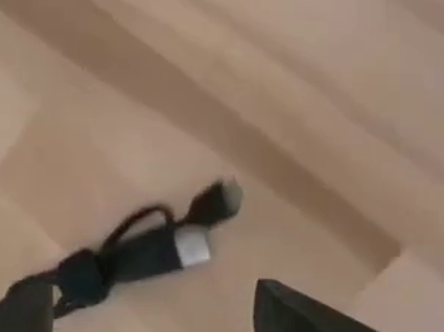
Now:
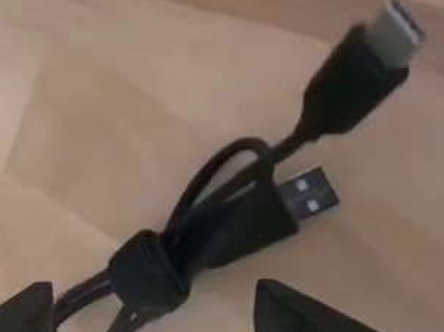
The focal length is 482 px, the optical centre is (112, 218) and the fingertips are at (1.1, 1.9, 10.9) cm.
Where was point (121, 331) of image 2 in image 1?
[57, 313]
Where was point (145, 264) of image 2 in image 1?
[83, 271]
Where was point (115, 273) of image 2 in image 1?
[62, 272]
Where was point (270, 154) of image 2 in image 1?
[172, 222]
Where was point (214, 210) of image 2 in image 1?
[132, 246]
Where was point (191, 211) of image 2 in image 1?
[117, 243]
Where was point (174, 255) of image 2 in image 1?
[102, 269]
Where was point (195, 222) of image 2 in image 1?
[118, 251]
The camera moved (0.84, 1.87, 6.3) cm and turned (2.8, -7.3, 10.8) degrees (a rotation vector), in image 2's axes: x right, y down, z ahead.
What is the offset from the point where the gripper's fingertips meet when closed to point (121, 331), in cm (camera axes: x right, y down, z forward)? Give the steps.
Same point in image 1: (57, 313)
Lens distortion: small
Corrected for the turn = (57, 313) rotated by (-2.8, 7.3, -10.8) degrees = (139, 340)
Disparity in x = 139 − 121 = 18 px
Pixels from centre = 139 − 112 = 27 px
Depth = (focal length × move right − pixels from centre × move ahead) / disparity = (482 × 0.84 − 27 × 6.3) / 18 = (404.88 − 170.1) / 18 = 234.78 / 18 = 13.0 cm
Right of the camera = (x − centre x) × depth / focal length = (121 − 112) × 13.0 / 482 = 0.2 cm
Down from the camera = (y − centre y) × depth / focal length = (331 − 218) × 13.0 / 482 = 3.0 cm
Offset = (right, down, depth) − fingertips = (0.2, 3.0, 13.0) − (1.1, 1.9, 10.9) = (-0.9, 1.1, 2.1) cm
Between the fingers? no
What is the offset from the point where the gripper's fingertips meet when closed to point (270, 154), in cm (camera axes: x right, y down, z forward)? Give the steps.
Same point in image 1: (172, 222)
Lens distortion: small
Corrected for the turn = (172, 222) rotated by (-2.8, 7.3, -10.8) degrees = (237, 228)
Disparity in y = 228 − 154 = 74 px
Pixels from centre = 228 − 218 = 10 px
Depth = (focal length × move down − pixels from centre × move ahead) / disparity = (482 × 1.87 − 10 × 6.3) / 74 = (901.34 − 63) / 74 = 838.34 / 74 = 11.3 cm
Right of the camera = (x − centre x) × depth / focal length = (270 − 112) × 11.3 / 482 = 3.7 cm
Down from the camera = (y − centre y) × depth / focal length = (154 − 218) × 11.3 / 482 = -1.5 cm
Offset = (right, down, depth) − fingertips = (3.7, -1.5, 11.3) − (1.1, 1.9, 10.9) = (2.6, -3.4, 0.4) cm
Between the fingers? no
